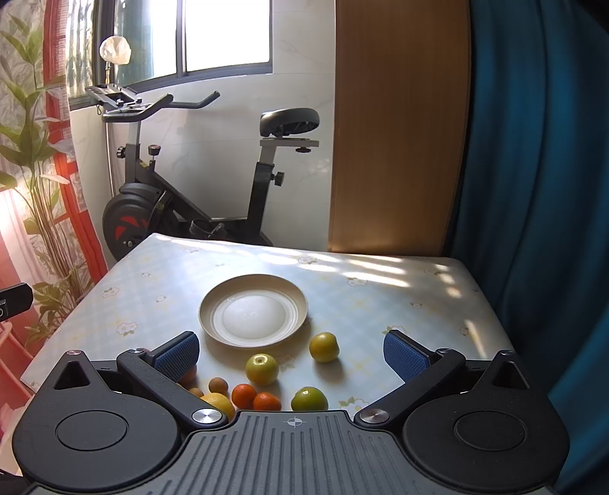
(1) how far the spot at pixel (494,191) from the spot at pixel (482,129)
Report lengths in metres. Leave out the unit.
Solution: 0.150
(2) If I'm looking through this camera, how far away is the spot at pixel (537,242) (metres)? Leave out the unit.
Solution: 0.411
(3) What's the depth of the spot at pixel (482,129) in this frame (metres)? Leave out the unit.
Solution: 0.497
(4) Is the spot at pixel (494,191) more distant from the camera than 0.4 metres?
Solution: yes
